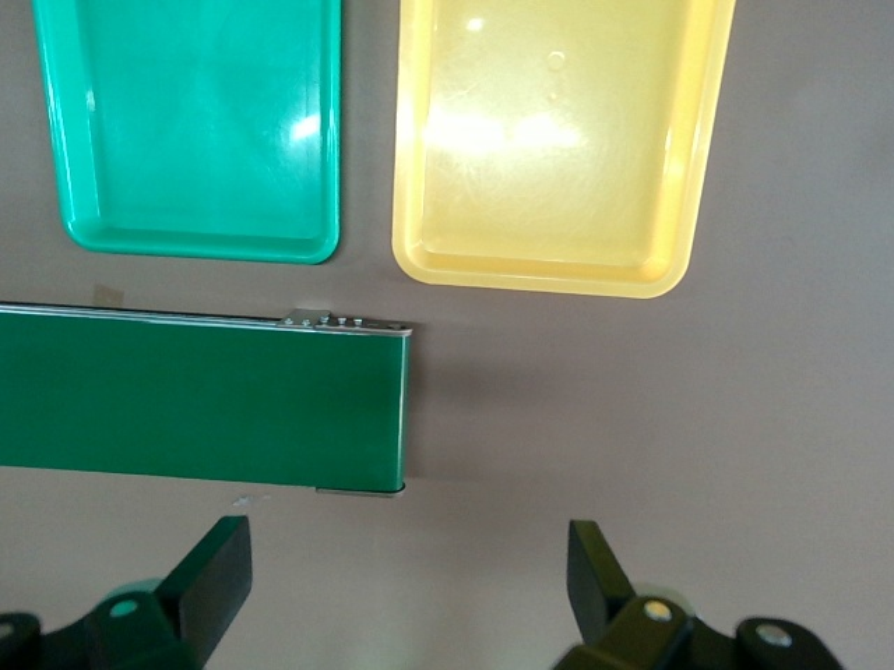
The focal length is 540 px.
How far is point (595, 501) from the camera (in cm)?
57.3
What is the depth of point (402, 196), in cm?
47.0
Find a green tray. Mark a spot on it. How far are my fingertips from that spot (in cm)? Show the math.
Where the fingertips would meet: at (415, 534), depth: about 16.4 cm
Green tray: at (193, 108), depth: about 47.9 cm
Forward = object depth - fingertip depth = 47.9 - 16.4 = 31.5 cm
Right of the fingertips: about -21.9 cm
Down from the fingertips: about -26.5 cm
Distance = sqrt(forward^2 + right^2 + down^2) = sqrt(31.5^2 + (-21.9)^2 + (-26.5)^2) = 46.6 cm
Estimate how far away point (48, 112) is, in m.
0.46
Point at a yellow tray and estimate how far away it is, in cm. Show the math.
Location: (556, 117)
Opposite edges: (396, 138), (708, 149)
Span in the image = sqrt((708 - 396)^2 + (149 - 138)^2) = 312 px
True span: about 26.4 cm
Distance from the camera = focal length * true span / span in the image = 540 * 26.4 / 312 = 45.7 cm
